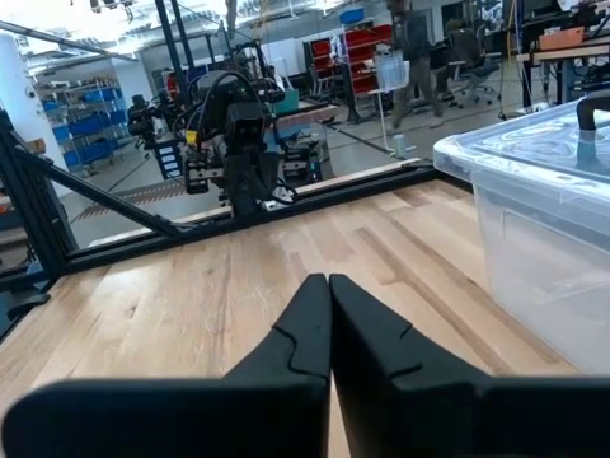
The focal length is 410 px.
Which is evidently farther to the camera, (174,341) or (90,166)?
(90,166)

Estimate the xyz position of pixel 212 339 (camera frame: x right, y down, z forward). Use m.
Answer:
(-0.098, 0.117, 0.437)

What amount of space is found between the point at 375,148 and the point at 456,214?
3069 mm

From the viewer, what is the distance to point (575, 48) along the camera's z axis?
2.971m

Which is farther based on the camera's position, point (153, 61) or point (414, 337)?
point (153, 61)

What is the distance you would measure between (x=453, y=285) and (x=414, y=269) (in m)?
0.055

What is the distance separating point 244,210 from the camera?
2.417ft

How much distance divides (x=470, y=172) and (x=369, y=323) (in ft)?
0.958

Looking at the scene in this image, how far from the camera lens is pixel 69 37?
13.474 ft

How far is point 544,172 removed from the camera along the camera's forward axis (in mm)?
274

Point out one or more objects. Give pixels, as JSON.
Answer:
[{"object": "box", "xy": [595, 229]}]

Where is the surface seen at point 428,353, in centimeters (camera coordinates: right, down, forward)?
(2.0, 2.0, 6.7)

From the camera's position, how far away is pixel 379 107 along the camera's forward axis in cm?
457.7

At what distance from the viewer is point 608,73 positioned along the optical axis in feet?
10.036

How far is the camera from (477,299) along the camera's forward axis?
0.407m

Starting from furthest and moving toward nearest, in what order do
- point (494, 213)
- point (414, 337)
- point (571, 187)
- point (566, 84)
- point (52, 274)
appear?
point (566, 84)
point (52, 274)
point (494, 213)
point (571, 187)
point (414, 337)

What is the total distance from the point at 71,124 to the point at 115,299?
14.637 feet

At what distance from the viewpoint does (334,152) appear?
3807 millimetres
